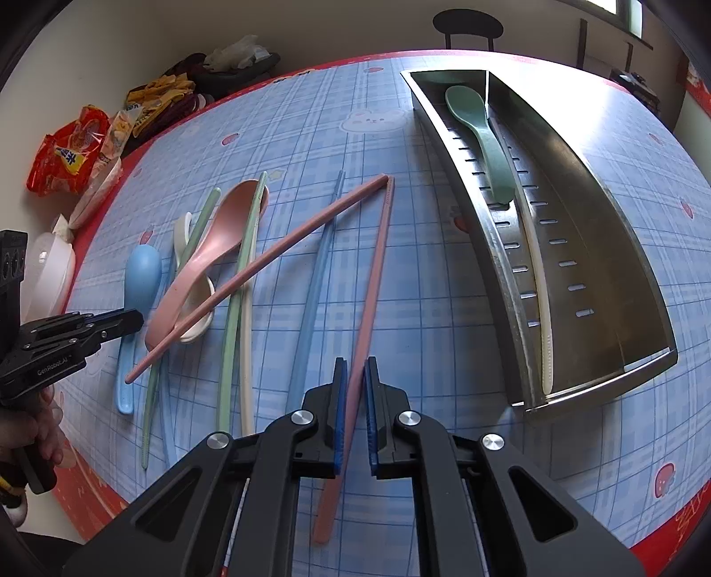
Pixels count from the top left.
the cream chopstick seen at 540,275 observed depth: 12.4 centimetres
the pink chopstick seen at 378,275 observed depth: 15.2 centimetres
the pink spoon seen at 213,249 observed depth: 17.2 centimetres
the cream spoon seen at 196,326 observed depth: 14.7 centimetres
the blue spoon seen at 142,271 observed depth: 17.5 centimetres
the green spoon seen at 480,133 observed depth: 15.9 centimetres
